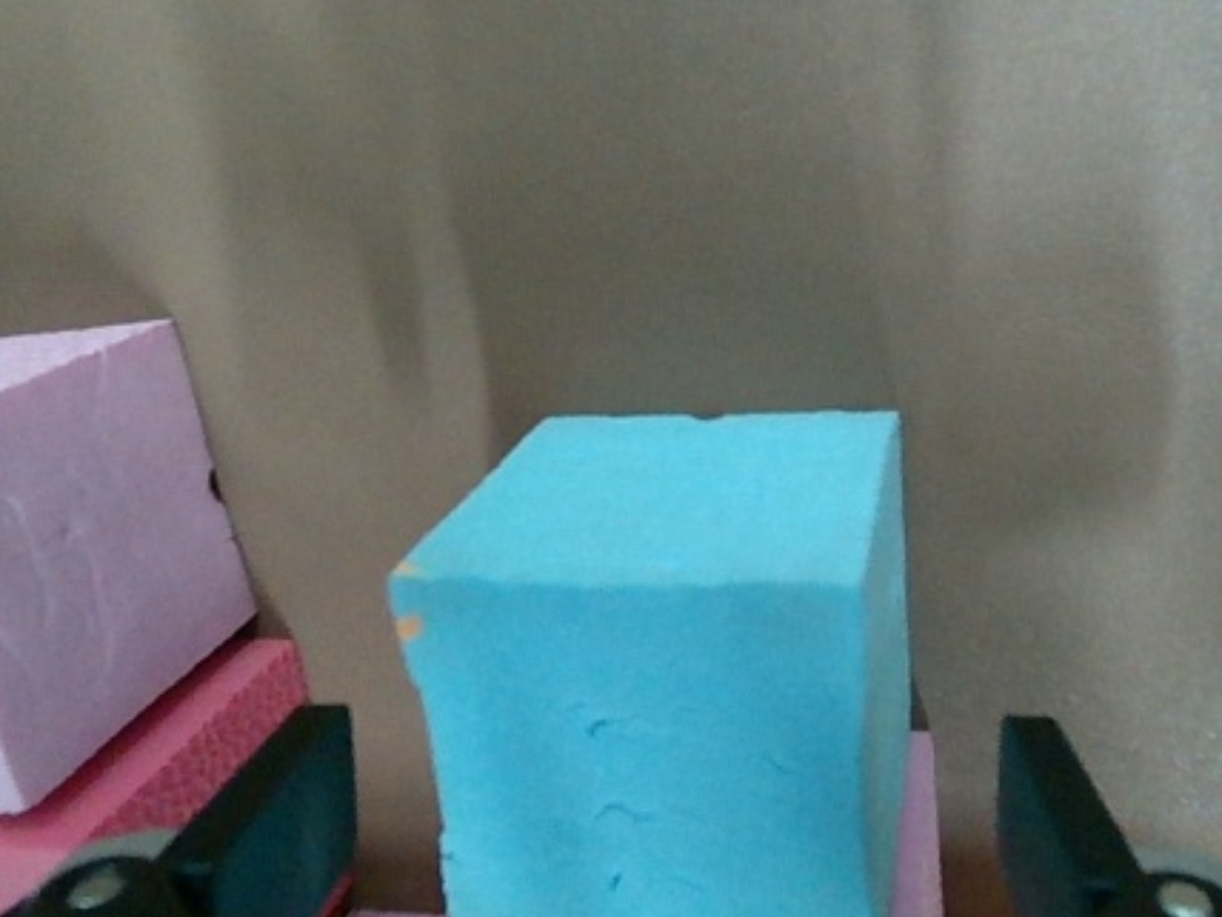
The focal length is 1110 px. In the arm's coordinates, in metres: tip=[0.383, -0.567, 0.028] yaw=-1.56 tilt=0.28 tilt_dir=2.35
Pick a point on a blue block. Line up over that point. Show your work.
Blue block: pixel (669, 704)
Going straight down, the gripper lands at: (679, 773)
Offset right in the picture ≈ 0.005 m
Offset up in the picture ≈ 0.026 m
Picture right, in the arm's axes = (cos(yaw), sin(yaw)) = (cos(-1.56), sin(-1.56)) = (0.011, -1.000)
Picture up, in the arm's axes = (-sin(yaw), cos(yaw)) = (1.000, 0.011)
Move = offset right × picture right + offset up × picture up = 0.005 × (0.011, -1.000) + 0.026 × (1.000, 0.011) = (0.026, -0.005) m
Goal = tip + move = (0.383, -0.567) + (0.026, -0.005) = (0.409, -0.572) m
Length of the move = √(0.026² + (-0.005)²) = 0.026 m
Lined up already (within 0.02 m)? 0.026 ≥ 0.02, so no
